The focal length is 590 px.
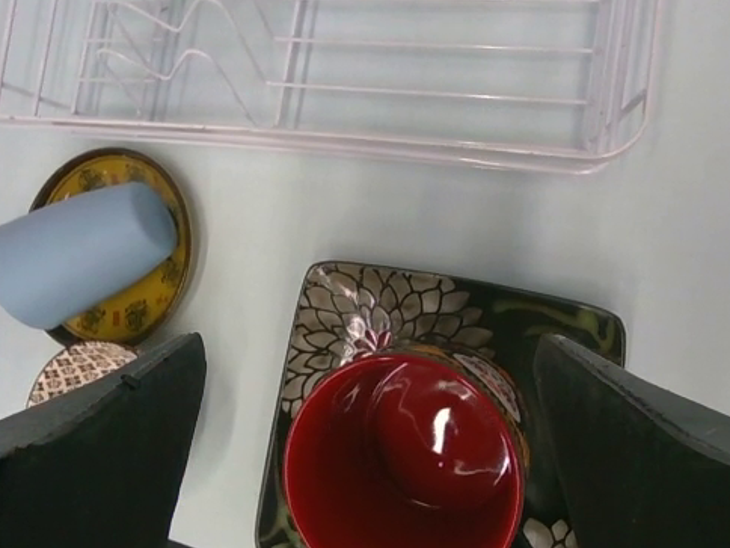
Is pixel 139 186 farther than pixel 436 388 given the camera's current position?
Yes

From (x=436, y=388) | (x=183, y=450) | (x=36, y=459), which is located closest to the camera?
(x=36, y=459)

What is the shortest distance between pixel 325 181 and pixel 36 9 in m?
0.302

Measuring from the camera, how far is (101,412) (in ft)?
0.316

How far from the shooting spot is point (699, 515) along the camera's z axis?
0.076m

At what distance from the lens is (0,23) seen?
1.633 feet

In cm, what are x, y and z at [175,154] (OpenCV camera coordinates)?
(-13.8, -8.7, 43.2)

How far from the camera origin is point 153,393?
0.118 m

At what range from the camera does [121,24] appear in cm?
45.7

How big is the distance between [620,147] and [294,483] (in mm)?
254

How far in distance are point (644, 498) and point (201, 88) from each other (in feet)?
1.352

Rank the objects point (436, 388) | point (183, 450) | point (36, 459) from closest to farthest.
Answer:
point (36, 459), point (183, 450), point (436, 388)

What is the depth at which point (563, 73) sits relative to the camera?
1.156 feet

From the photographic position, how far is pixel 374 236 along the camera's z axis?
1.248 feet

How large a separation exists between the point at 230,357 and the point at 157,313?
0.199 feet

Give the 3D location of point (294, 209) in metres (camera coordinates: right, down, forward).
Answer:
(-0.047, -0.044, 0.399)

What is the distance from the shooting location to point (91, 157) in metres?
0.440

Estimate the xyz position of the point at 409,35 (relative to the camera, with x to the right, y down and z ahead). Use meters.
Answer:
(0.029, -0.155, 0.384)

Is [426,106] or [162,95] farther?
[162,95]

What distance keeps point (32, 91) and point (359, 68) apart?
0.280m

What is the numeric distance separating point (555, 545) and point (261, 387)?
203 millimetres

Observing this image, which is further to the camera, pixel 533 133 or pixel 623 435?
pixel 533 133

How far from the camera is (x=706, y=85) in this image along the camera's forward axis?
32.8cm
